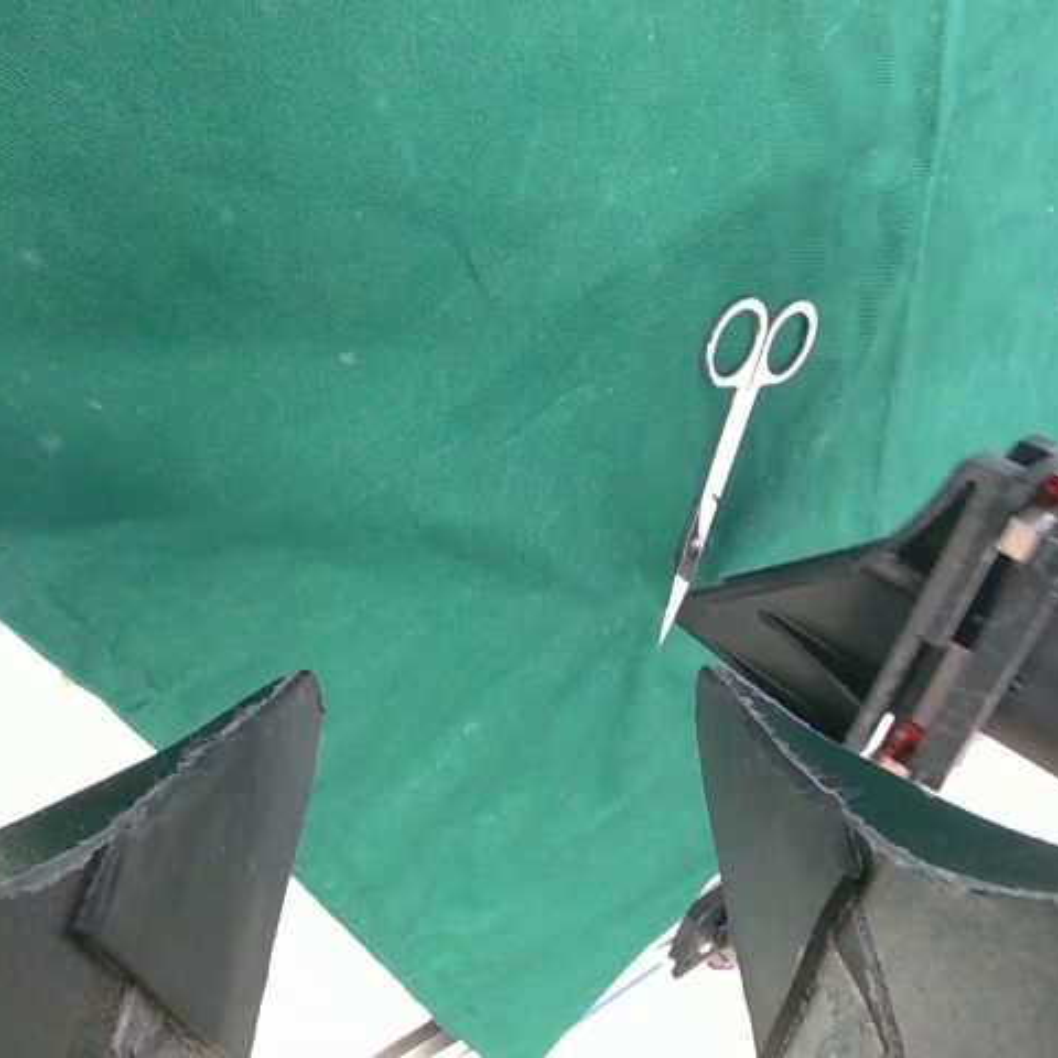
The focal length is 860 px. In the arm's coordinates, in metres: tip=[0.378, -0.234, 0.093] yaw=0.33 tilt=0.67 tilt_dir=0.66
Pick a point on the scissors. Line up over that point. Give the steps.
Scissors: at (750, 375)
Going straight down, the gripper lands at: (320, 486)
Error right in the picture ≈ 0.149 m
Error up in the picture ≈ -0.015 m (measured in the arm's xy plane; from this camera angle, the point appears above the landing spot)
Picture right, in the arm's axes = (cos(yaw), sin(yaw)) = (cos(0.33), sin(0.33)) = (0.946, 0.324)
Picture up, in the arm's axes = (-sin(yaw), cos(yaw)) = (-0.324, 0.946)
Move = error right × picture right + error up × picture up = 0.149 × (0.946, 0.324) + (-0.015) × (-0.324, 0.946) = (0.146, 0.034) m
Target = tip + move = (0.378, -0.234) + (0.146, 0.034) = (0.524, -0.200) m
Distance to move = √(0.146² + 0.034²) = 0.150 m
Lined up to begin with (within 0.02 m)? 0.150 ≥ 0.02, so no
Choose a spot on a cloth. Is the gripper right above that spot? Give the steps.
Cloth: at (274, 325)
Going straight down, the gripper lands at: (320, 486)
Error right in the picture ≈ -0.004 m
Error up in the picture ≈ 0.041 m
Picture right, in the arm's axes = (cos(yaw), sin(yaw)) = (cos(0.33), sin(0.33)) = (0.946, 0.324)
Picture up, in the arm's axes = (-sin(yaw), cos(yaw)) = (-0.324, 0.946)
Move = error right × picture right + error up × picture up = -0.004 × (0.946, 0.324) + 0.041 × (-0.324, 0.946) = (-0.017, 0.037) m
Target = tip + move = (0.378, -0.234) + (-0.017, 0.037) = (0.361, -0.197) m
Distance to move = √((-0.017)² + 0.037²) = 0.041 m
Lined up (within 0.02 m)? 0.041 ≥ 0.02, so no
